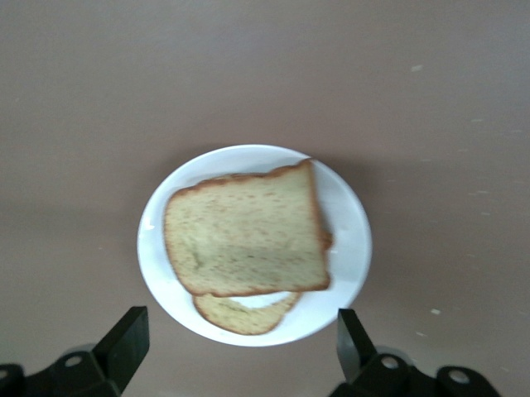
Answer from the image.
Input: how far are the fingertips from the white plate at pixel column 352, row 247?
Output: 7.0 in
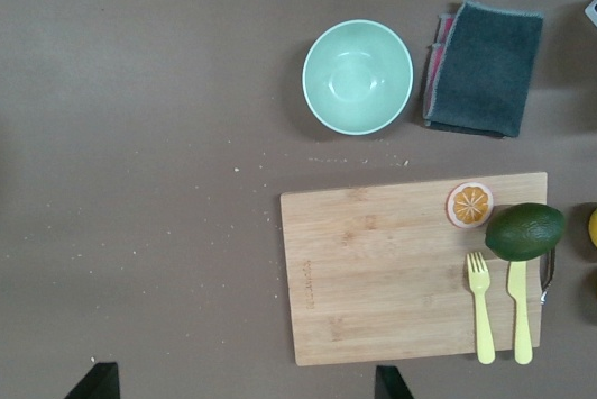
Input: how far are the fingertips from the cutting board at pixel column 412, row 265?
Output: 16.8 in
